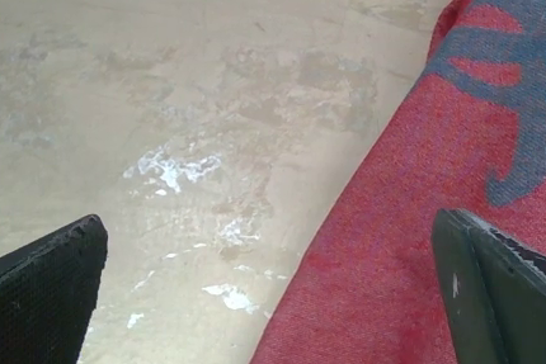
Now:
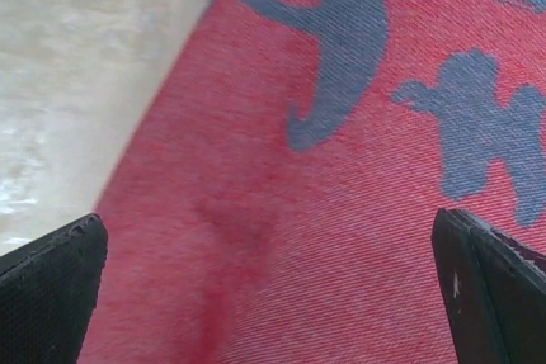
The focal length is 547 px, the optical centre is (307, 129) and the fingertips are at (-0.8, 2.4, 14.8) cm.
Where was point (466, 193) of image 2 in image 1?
out of view
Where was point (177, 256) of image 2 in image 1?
[376, 296]
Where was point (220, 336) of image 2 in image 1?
out of view
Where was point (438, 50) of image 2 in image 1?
out of view
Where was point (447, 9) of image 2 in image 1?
out of view
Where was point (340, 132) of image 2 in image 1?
[539, 190]
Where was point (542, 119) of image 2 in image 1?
out of view
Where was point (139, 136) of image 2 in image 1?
[350, 188]
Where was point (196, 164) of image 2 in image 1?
[398, 216]
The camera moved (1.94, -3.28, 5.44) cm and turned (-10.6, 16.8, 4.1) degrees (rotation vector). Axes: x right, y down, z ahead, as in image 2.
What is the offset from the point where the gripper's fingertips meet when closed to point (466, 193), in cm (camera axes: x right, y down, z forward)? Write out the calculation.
Match in image 1: out of view, so can't triangulate
Depth ≈ 25.3 cm
Right of the camera = (x - centre x) · depth / focal length = (466 - 307) · 25.3 / 547 = 7.4 cm
Down from the camera = (y - centre y) · depth / focal length = (193 - 129) · 25.3 / 547 = 3.0 cm
Offset = (right, down, depth) - fingertips = (7.4, 3.0, 25.3) - (-0.8, 2.4, 14.8) = (8.2, 0.6, 10.5) cm
Between the fingers? no
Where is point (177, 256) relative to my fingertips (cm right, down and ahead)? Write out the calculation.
Match in image 1: (376, 296)
Lens distortion: small
Corrected for the turn = (376, 296) rotated by (10.6, -16.8, -4.1) degrees = (222, 191)
Disparity in y = 191 - 256 = -65 px
Pixels from centre = 191 - 129 = 62 px
Depth = (focal length · move down - pixels from centre · move ahead) / disparity = (547 · (-3.28) - 62 · 5.44) / (-65) = (-1794.16 - 337.28) / (-65) = -2131.44 / (-65) = 32.8 cm
Right of the camera = (x - centre x) · depth / focal length = (177 - 307) · 32.8 / 547 = -7.8 cm
Down from the camera = (y - centre y) · depth / focal length = (256 - 129) · 32.8 / 547 = 7.6 cm
Offset = (right, down, depth) - fingertips = (-7.8, 7.6, 32.8) - (-0.8, 2.4, 14.8) = (-7.0, 5.2, 18.0) cm
Between the fingers? no
